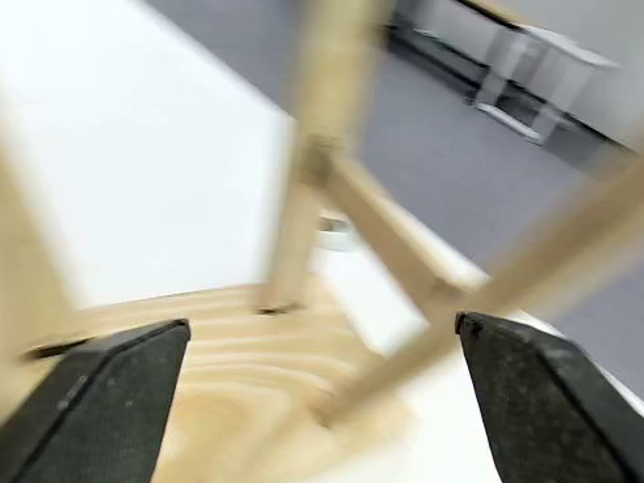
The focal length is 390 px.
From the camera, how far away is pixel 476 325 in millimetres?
91

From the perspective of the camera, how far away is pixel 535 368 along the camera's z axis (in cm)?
6.5

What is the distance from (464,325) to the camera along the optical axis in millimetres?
96

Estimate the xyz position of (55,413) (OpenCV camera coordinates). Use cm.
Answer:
(-3.8, 2.5, 5.6)

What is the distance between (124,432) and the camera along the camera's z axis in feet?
0.228

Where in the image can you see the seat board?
(237, 370)

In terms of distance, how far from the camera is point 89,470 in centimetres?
5.9

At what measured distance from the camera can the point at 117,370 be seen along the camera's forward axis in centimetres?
6.8

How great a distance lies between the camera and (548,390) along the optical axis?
0.062 meters

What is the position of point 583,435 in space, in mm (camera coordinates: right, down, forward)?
(38, 28, 54)

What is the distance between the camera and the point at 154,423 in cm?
8.1
